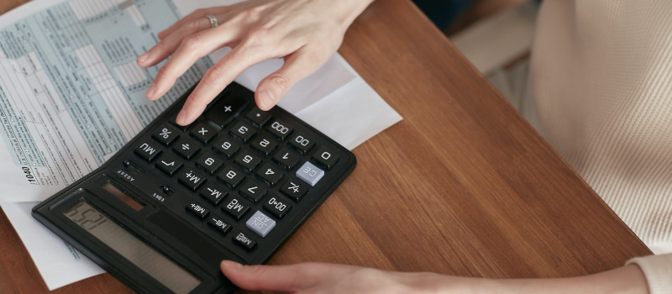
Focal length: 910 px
> What's the z-distance of the plus sign key seen at (225, 109) from the camera? A rough figure will do.
Maybe 29 inches.
> Any idea how wide the calculator keypad is? A rough figure will do.
I'd put it at 6 inches.
> Please check if the plus sign key seen at (225, 109)'s width goes beyond 1.6 inches. (Y/N)
N
> Tell me the distance from the viewpoint to the calculator keypad. A rough figure will do.
Maybe 28 inches.
